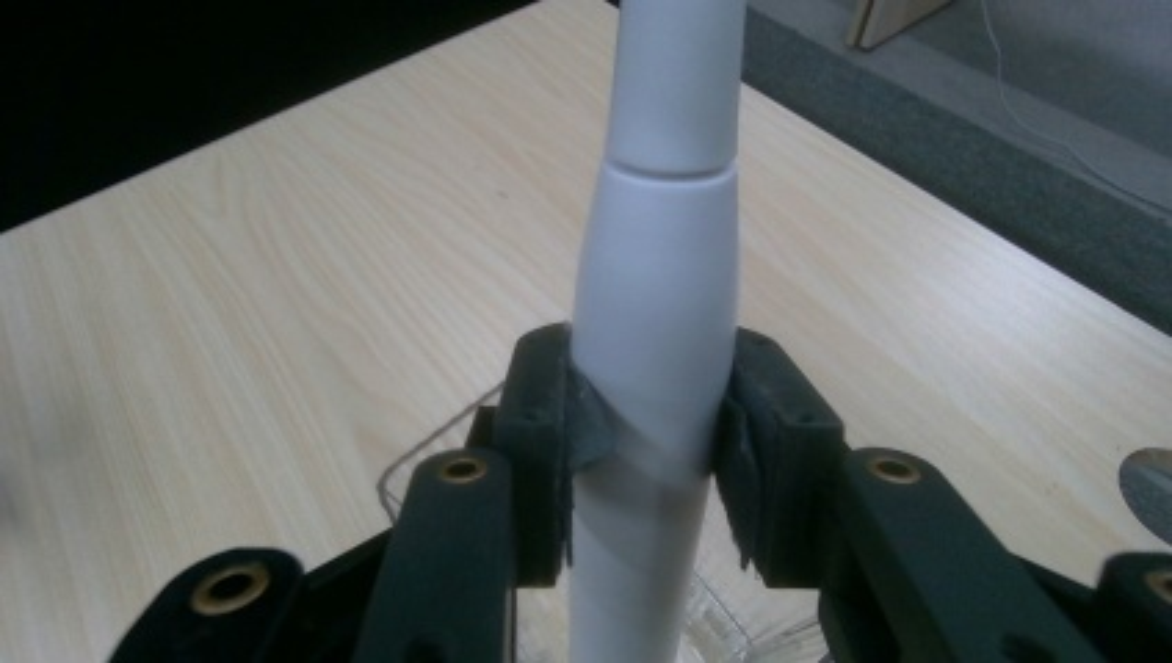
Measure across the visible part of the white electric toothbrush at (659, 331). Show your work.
Physical span ≈ 2.3 cm
Endpoints: (573, 329), (733, 333)
Span in pixels = √((733 - 573)² + (333 - 329)²) = 160 px
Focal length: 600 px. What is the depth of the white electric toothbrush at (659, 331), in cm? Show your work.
Depth = focal length × physical span / span in pixels = 600 × 2.3 / 160 = 8.6 cm
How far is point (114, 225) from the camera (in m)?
0.392
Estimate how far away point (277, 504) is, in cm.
28.1
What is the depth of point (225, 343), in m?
0.334
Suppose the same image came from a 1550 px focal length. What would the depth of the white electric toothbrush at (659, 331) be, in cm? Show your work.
Depth = focal length × physical span / span in pixels = 1550 × 2.3 / 160 = 22.3 cm
